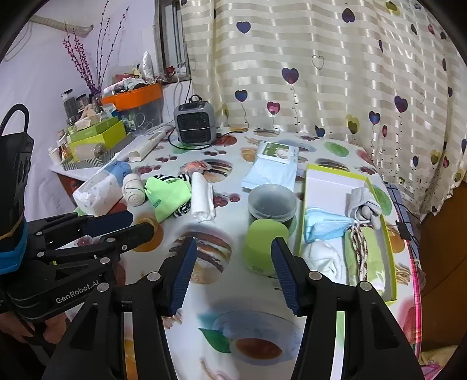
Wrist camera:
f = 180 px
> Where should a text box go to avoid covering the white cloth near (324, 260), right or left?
left
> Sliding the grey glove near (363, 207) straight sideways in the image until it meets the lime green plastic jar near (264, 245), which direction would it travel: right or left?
left
